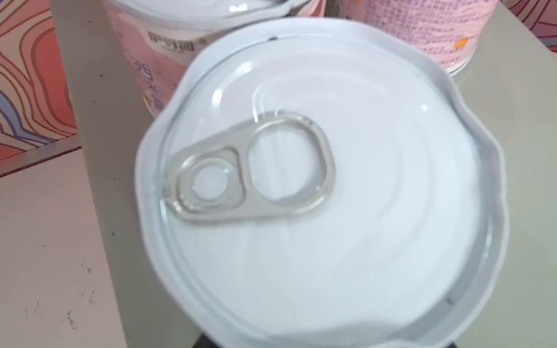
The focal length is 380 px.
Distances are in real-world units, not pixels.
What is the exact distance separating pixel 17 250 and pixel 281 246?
53.3cm

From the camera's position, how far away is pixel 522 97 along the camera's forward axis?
15.9 cm

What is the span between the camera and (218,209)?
0.249 ft

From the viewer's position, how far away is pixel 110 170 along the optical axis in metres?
0.148

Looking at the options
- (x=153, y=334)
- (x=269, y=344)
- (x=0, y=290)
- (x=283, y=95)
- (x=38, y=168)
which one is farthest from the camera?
(x=38, y=168)

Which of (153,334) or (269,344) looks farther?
(153,334)

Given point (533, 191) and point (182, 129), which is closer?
point (182, 129)

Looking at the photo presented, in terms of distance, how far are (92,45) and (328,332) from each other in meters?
0.162

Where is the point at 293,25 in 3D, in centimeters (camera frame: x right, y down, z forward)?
(0.4, -3.5, 9.3)

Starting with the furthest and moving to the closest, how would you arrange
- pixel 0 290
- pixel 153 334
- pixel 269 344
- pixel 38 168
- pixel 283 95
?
pixel 38 168, pixel 0 290, pixel 153 334, pixel 283 95, pixel 269 344

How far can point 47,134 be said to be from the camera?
0.570m

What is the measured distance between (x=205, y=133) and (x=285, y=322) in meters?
0.040

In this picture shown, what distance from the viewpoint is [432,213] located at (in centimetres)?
7.6

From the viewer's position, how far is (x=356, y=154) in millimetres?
82

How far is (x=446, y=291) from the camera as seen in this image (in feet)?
0.227

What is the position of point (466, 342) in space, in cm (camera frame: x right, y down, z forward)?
(6.0, 5.0, 12.0)

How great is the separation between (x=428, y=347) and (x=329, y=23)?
7.0 centimetres

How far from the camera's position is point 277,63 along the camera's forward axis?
0.091 m

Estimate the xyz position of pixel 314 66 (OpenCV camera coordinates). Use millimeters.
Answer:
(9, -25, 91)

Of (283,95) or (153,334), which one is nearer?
(283,95)

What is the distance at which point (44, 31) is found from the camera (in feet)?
1.491
